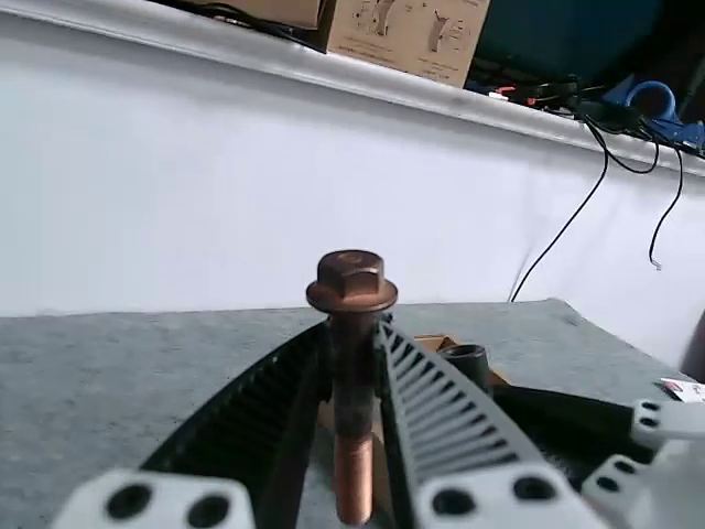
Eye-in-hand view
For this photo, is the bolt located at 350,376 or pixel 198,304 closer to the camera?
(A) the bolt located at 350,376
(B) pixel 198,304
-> (A)
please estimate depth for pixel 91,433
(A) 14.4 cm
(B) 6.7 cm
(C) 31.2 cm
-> (C)
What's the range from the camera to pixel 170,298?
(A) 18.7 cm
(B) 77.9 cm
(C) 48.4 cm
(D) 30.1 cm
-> (C)
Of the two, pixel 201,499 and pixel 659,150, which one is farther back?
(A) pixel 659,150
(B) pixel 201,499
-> (A)
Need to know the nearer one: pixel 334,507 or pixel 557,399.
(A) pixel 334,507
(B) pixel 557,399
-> (B)
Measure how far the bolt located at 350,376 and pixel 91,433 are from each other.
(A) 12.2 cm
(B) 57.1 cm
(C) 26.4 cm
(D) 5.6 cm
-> (C)
